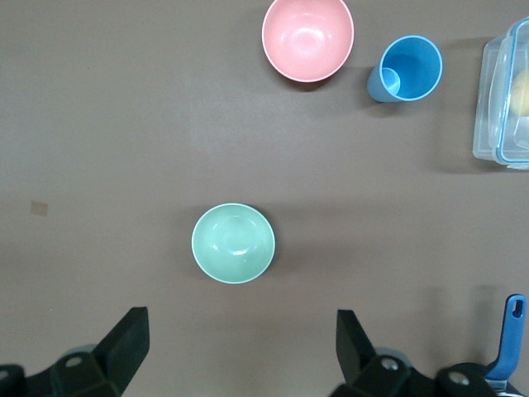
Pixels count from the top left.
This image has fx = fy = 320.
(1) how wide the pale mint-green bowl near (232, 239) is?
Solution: 5.3 in
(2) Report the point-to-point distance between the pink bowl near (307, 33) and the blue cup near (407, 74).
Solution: 6.6 in
